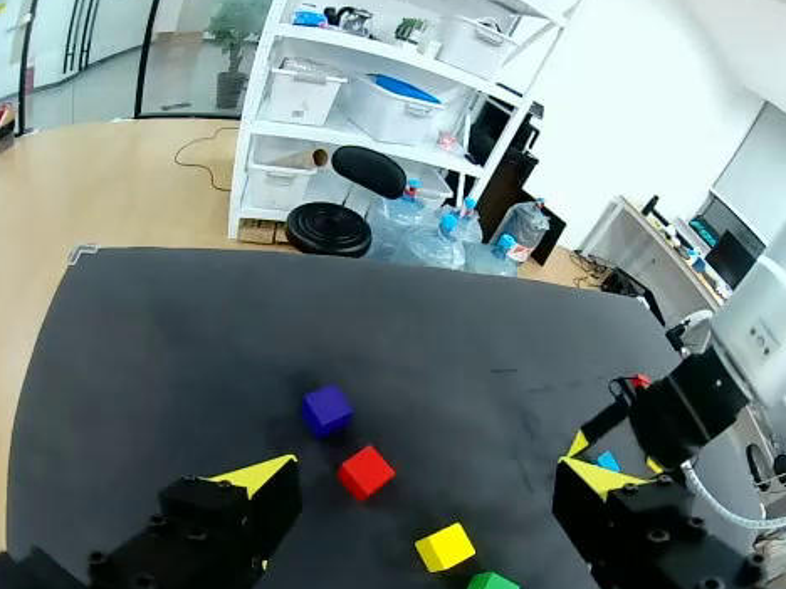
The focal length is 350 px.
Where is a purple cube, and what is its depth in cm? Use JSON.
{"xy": [326, 408], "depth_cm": 27.0}
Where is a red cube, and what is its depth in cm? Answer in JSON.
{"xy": [366, 472], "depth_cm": 24.8}
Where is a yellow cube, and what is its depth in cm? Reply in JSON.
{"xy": [445, 547], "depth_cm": 22.8}
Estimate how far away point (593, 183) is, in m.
2.288
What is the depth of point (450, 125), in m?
1.734
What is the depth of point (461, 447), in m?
0.329
